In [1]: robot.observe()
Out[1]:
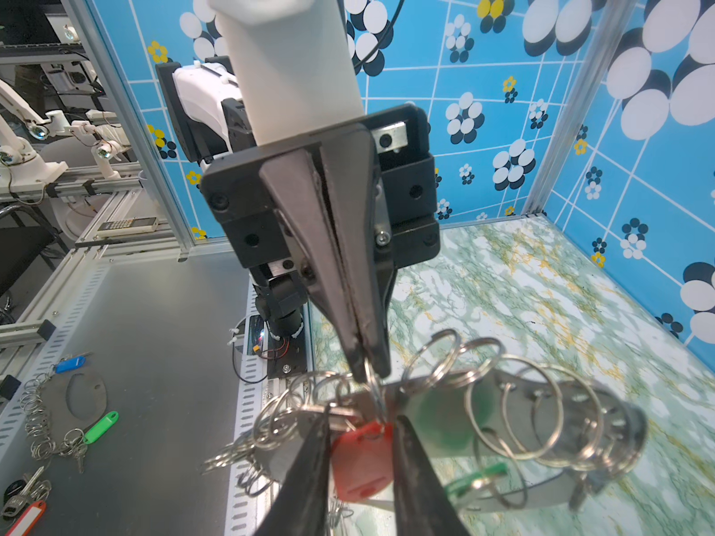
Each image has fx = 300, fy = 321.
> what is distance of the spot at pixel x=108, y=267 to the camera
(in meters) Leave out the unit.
0.740
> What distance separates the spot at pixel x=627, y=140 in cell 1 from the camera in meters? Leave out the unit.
0.672
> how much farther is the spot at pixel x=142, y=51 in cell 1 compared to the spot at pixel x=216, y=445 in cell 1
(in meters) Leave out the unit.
0.078
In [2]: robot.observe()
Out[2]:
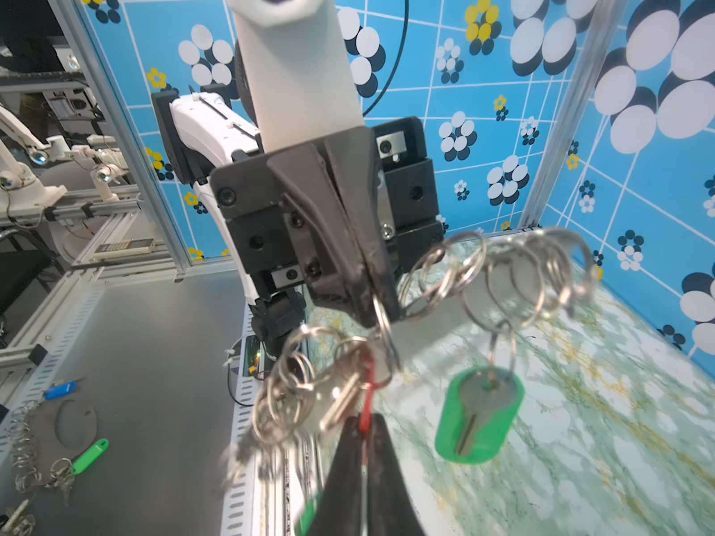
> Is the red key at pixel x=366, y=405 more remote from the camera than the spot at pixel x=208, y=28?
no
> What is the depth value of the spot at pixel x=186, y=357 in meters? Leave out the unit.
0.595
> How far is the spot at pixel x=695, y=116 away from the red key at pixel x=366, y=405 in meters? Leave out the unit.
0.829
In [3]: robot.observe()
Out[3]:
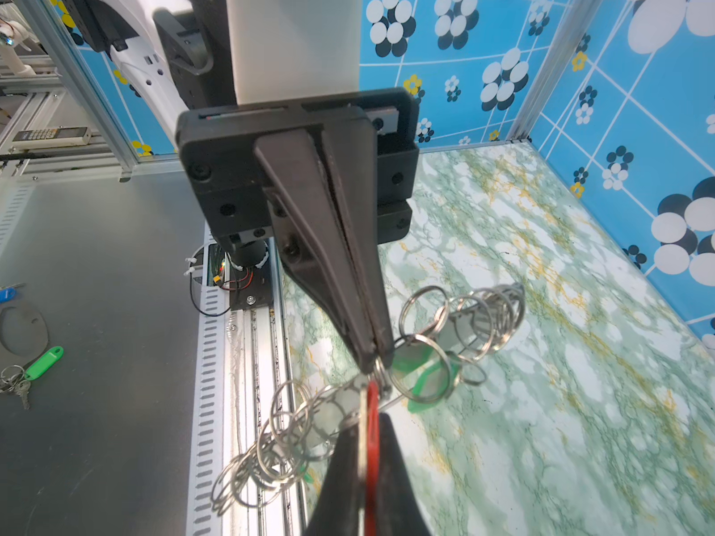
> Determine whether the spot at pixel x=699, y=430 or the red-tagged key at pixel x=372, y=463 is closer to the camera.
red-tagged key at pixel x=372, y=463
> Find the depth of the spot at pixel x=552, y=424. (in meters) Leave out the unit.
0.444
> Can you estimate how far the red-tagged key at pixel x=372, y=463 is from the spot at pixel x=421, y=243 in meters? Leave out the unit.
0.564
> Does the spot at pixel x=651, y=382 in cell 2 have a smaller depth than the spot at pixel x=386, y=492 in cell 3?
no
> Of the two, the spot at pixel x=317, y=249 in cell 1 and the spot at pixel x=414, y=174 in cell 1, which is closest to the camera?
spot at pixel x=317, y=249 in cell 1
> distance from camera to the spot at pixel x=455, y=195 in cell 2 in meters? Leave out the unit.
0.858
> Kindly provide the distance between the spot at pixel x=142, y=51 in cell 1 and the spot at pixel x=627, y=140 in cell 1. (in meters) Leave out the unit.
1.023
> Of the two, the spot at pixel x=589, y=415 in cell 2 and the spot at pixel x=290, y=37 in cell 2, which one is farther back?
spot at pixel x=589, y=415 in cell 2
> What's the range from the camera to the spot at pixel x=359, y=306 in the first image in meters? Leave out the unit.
0.083
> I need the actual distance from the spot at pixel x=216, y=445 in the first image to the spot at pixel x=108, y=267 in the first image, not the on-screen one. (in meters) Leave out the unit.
0.540
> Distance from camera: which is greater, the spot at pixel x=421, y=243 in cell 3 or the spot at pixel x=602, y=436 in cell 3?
spot at pixel x=421, y=243 in cell 3
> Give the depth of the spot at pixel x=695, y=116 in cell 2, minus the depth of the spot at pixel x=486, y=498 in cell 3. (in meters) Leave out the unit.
0.150
